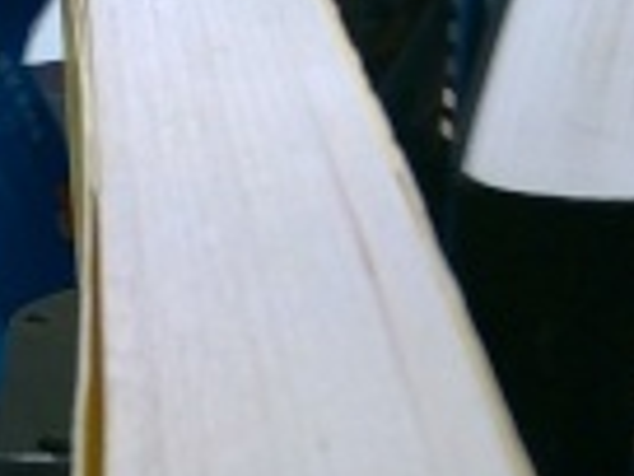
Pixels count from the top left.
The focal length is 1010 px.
How far does the camera sit from point [510, 198]?
A: 0.204m
B: 0.357m
=> A
quick check: point [53, 133] or point [575, 21] closer to cam?
A: point [53, 133]
B: point [575, 21]
=> B
Could you check if point [58, 254] is closer to the camera than 0.2m?
A: No
B: Yes
=> A
What's the camera's distance to point [617, 301]?
A: 0.466m
B: 0.691m
C: 0.213m
D: 0.315m
=> C
Along the viewing direction, how far away is point [473, 165]?
A: 0.417m
B: 0.832m
C: 0.209m
D: 1.661m
=> C
Tell me the distance from the viewpoint to point [585, 49].
A: 0.118m
B: 0.232m
C: 0.457m
D: 0.901m
=> B
